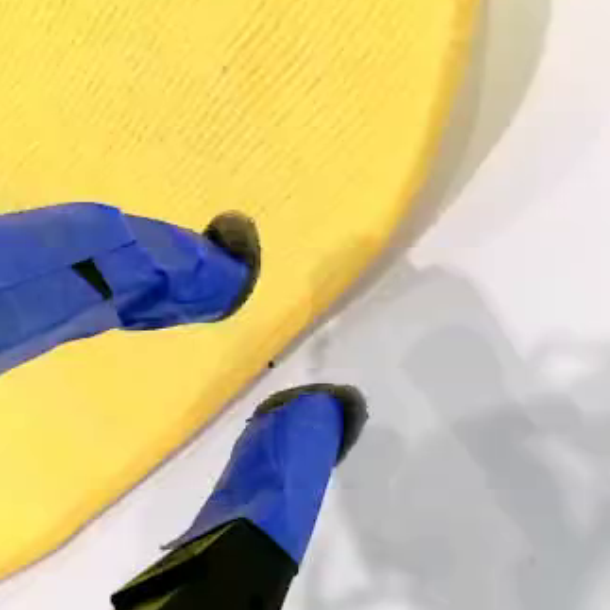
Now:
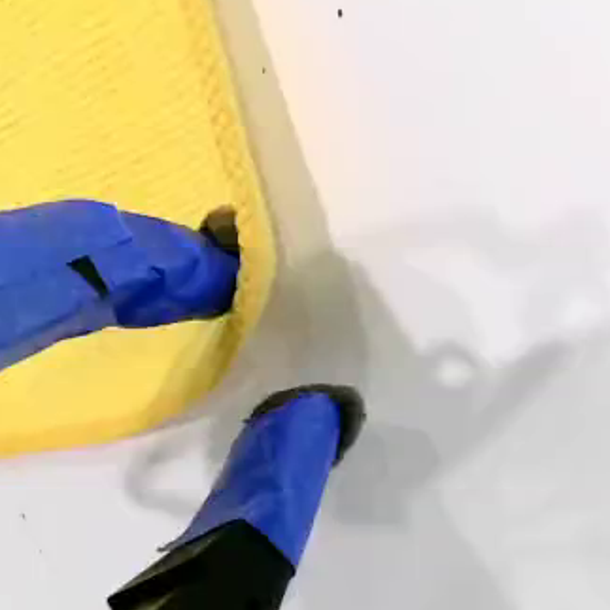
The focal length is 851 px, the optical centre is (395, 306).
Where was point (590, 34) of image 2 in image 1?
out of view
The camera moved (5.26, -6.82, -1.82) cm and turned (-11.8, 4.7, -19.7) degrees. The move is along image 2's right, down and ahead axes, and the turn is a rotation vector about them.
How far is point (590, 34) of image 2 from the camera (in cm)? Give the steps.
In image 1: out of view, so can't triangulate
Depth ≈ 13.4 cm
